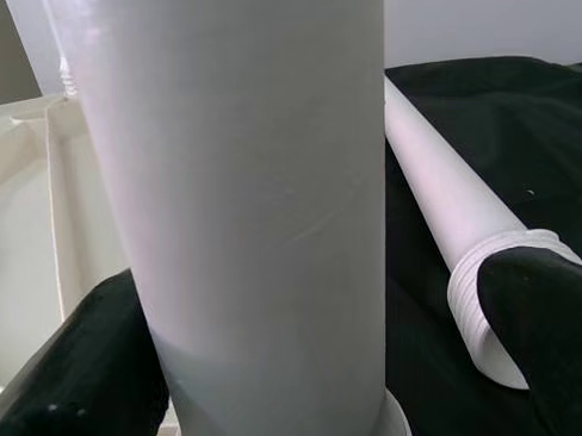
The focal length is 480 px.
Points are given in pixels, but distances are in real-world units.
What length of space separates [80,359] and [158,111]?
0.036 m

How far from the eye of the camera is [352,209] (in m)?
0.057

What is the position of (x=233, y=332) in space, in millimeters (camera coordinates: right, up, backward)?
(-7, -15, -61)

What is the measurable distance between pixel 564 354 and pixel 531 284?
0.015 meters

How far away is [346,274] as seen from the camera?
0.060m

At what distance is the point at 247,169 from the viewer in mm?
53

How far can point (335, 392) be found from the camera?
6.6 centimetres

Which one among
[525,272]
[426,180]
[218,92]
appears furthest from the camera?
[426,180]

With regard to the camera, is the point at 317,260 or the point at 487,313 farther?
the point at 487,313

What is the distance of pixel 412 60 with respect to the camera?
0.493m

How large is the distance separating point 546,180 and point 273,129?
0.291m

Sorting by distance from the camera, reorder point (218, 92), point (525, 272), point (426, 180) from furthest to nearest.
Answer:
point (426, 180) → point (525, 272) → point (218, 92)

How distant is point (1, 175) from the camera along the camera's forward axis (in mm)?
379

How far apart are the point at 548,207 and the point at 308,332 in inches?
9.73

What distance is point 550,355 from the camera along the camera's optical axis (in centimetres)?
7.2

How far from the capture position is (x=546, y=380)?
0.072 metres

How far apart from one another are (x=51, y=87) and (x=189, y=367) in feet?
1.516

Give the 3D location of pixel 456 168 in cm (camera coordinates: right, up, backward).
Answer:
(9.0, 2.7, -25.6)

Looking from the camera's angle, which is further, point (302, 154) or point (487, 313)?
point (487, 313)

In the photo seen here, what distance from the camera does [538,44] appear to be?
1.542 feet

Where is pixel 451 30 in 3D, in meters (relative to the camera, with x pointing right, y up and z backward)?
(0.161, 0.188, -0.474)

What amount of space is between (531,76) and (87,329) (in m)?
0.506
